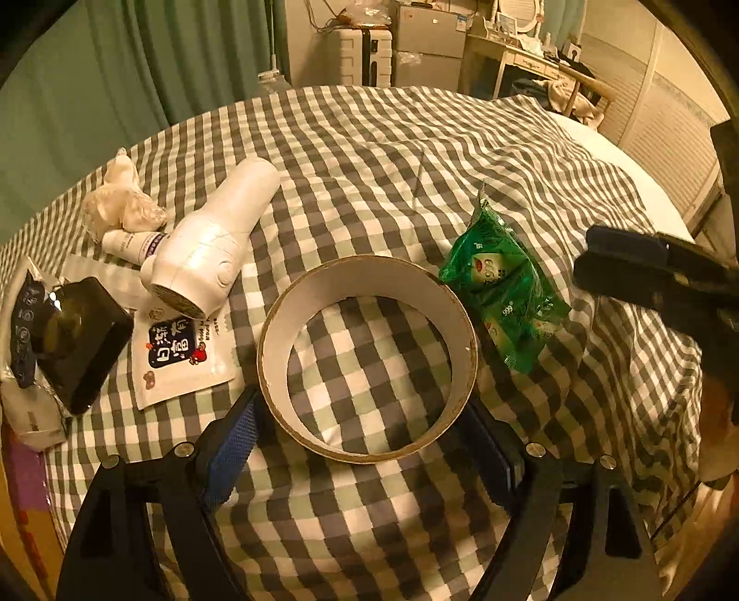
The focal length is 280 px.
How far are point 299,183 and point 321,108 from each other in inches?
5.09

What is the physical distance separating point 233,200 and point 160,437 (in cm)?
12.8

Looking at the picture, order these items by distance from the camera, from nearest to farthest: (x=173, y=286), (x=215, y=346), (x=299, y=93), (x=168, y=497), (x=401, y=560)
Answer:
1. (x=168, y=497)
2. (x=401, y=560)
3. (x=173, y=286)
4. (x=215, y=346)
5. (x=299, y=93)

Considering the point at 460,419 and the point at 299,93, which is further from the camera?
the point at 299,93

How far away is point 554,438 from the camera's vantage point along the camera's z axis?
0.340 ft

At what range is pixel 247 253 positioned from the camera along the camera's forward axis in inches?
6.03

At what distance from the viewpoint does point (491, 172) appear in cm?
18.9

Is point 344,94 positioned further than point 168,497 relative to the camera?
Yes

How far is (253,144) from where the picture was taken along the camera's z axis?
201 mm

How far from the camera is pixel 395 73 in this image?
3.388ft

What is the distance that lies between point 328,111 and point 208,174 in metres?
0.133

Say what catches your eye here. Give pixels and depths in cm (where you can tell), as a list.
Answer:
- printed white sachet (180, 356): 12.3 cm
- cardboard tape ring (365, 282)
- green snack packet (504, 287): 10.4 cm
- small tube (134, 241): 14.4 cm
- black box (79, 338)

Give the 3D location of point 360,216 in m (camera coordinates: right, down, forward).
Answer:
(0.001, -0.058, 0.160)

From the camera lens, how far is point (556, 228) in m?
0.160

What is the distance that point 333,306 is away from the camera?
137mm

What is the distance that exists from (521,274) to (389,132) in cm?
18.9

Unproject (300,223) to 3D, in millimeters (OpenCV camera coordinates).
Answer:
(-34, -54, 158)

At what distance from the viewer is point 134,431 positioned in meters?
0.107
